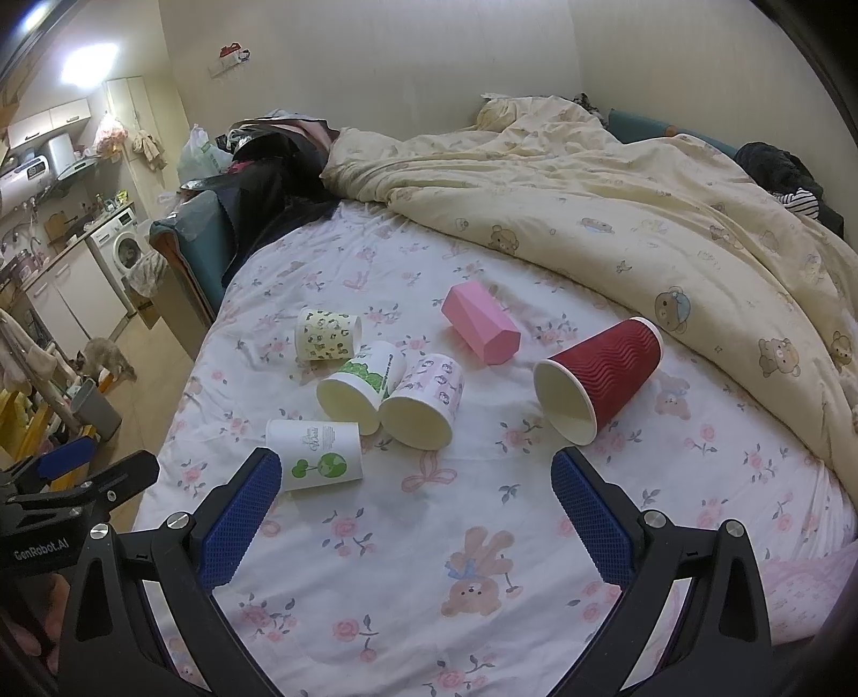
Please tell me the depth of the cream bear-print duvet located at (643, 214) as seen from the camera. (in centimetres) approximately 43.8 cm
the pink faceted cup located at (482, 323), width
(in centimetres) approximately 5.7 cm
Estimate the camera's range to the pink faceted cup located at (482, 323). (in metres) approximately 0.353 m
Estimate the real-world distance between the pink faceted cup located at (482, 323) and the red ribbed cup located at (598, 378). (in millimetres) approximately 148 mm
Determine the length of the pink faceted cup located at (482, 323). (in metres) approximately 0.110 m
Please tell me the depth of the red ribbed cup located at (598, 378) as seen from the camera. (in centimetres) approximately 23.7 cm
